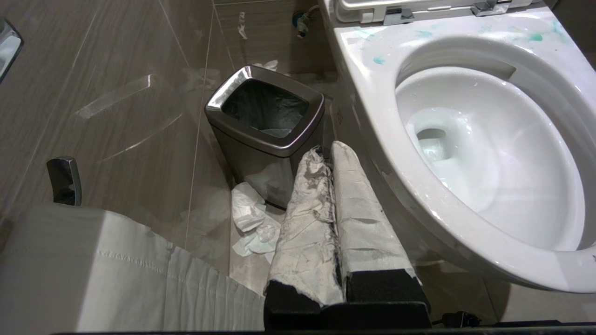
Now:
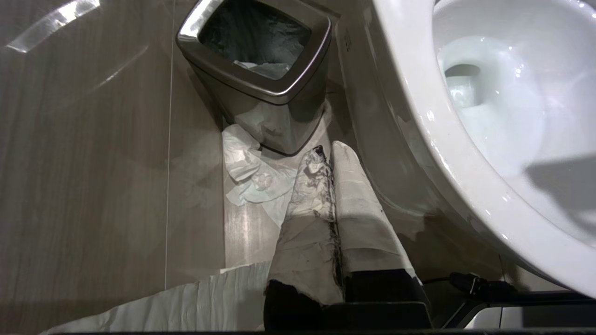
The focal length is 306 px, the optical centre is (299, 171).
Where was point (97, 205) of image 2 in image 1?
[139, 214]
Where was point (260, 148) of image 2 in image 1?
[264, 203]
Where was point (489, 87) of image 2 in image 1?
[452, 145]
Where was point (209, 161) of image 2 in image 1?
[219, 215]
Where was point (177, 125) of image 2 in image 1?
[198, 174]
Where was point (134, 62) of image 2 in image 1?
[174, 120]
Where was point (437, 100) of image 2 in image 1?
[400, 140]
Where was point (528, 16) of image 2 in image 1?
[472, 92]
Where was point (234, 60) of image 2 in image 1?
[248, 125]
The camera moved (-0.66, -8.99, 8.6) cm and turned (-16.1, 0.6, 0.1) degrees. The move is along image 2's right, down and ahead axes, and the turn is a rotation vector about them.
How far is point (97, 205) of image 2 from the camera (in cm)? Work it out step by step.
Same point in image 1: (139, 214)
Lens distortion: small
Corrected for the turn = (139, 214) rotated by (16.1, -0.6, -0.1) degrees = (135, 128)
Shift in y = 128 - 205 = -77 px
Pixels from centre = 128 - 171 = -43 px
Depth = (focal length * move down - pixels from centre * move ahead) / shift = (306 * (-8.99) - (-43) * 8.6) / (-77) = (-2750.94 - (-369.8)) / (-77) = -2381.14 / (-77) = 30.9 cm
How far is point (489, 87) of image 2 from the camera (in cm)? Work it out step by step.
Same point in image 1: (452, 145)
Lens distortion: small
Corrected for the turn = (452, 145) rotated by (16.1, -0.6, -0.1) degrees = (458, 54)
Shift in y = 54 - 87 = -33 px
Pixels from centre = 54 - 171 = -117 px
Depth = (focal length * move down - pixels from centre * move ahead) / shift = (306 * (-8.99) - (-117) * 8.6) / (-33) = (-2750.94 - (-1006.2)) / (-33) = -1744.74 / (-33) = 52.9 cm
